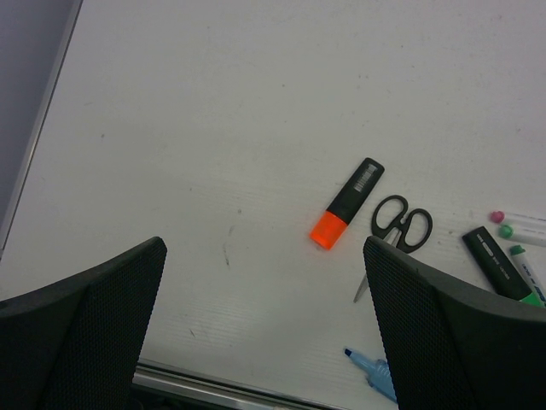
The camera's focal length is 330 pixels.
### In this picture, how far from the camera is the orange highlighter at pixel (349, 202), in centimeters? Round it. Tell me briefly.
34 cm from the camera.

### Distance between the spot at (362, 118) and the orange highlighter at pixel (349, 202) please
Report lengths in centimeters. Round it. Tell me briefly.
~10 cm

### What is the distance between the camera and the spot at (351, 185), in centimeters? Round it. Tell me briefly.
Maybe 34 cm.

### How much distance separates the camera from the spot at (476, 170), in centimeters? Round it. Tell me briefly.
The spot at (476, 170) sits about 34 cm away.

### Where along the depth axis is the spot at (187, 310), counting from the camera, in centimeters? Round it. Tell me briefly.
Around 35 cm.

